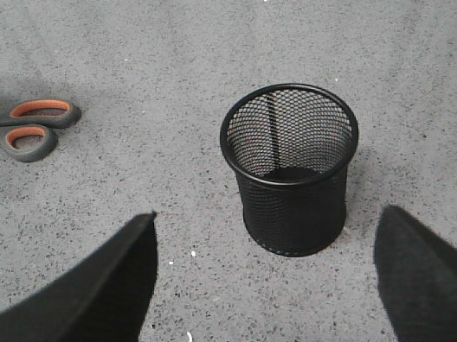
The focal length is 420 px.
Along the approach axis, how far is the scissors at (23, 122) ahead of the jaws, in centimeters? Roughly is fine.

Roughly 30 cm ahead of the tips.

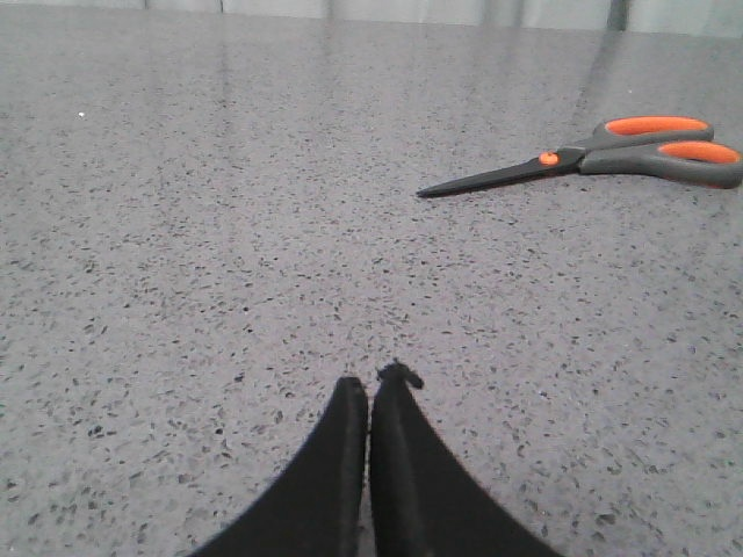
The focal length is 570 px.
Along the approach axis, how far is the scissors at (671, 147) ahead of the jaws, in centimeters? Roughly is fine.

Roughly 22 cm ahead of the tips.

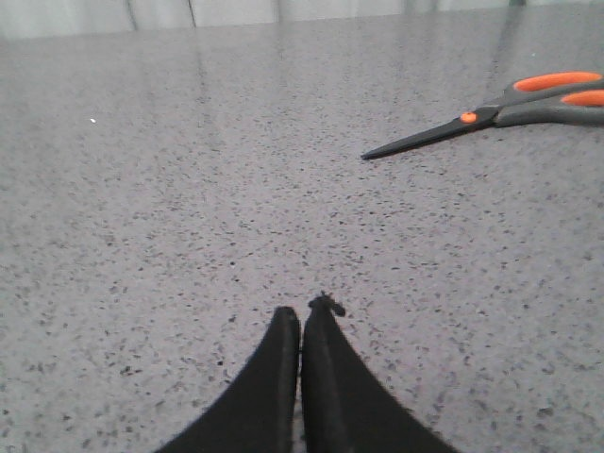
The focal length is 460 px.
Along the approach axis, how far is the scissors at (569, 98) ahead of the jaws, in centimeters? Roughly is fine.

Roughly 21 cm ahead of the tips.

